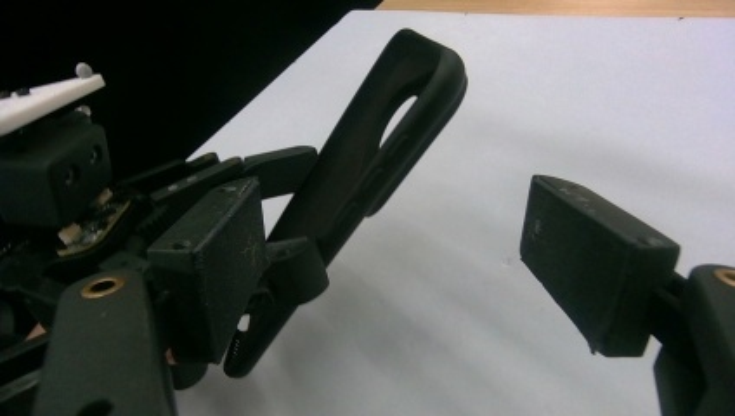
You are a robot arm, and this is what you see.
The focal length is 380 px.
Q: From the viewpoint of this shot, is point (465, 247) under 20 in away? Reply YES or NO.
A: YES
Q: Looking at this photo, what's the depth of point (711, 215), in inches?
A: 7.8 in
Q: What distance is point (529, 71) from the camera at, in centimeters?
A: 32.5 cm
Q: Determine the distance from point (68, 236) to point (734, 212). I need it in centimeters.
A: 31.4 cm
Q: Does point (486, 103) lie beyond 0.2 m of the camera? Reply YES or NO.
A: YES
